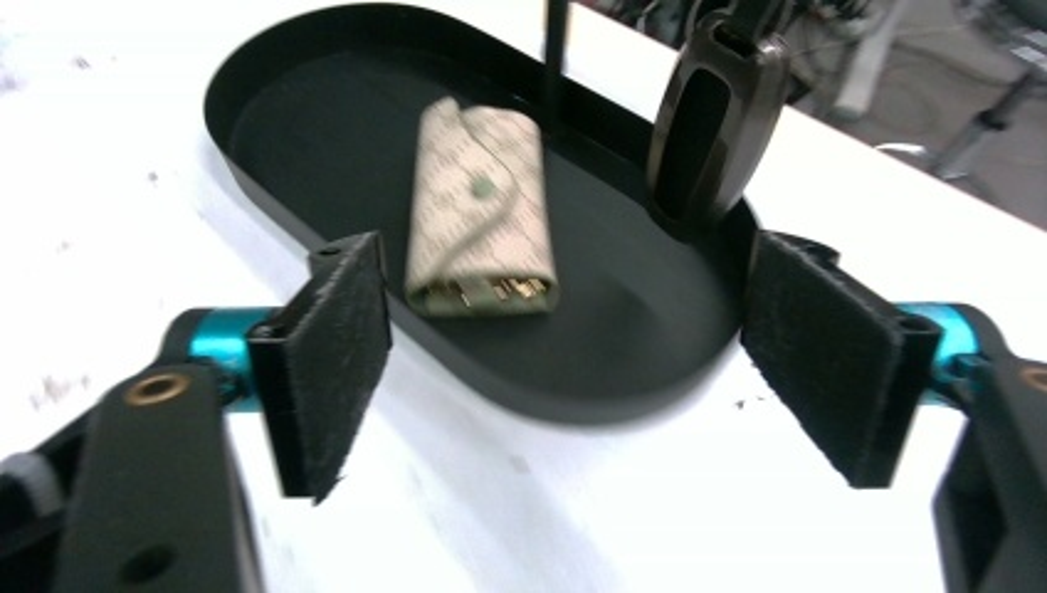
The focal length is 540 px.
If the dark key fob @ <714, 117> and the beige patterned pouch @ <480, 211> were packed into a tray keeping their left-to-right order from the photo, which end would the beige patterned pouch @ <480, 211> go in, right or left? Left.
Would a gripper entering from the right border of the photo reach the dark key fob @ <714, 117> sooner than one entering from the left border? Yes.
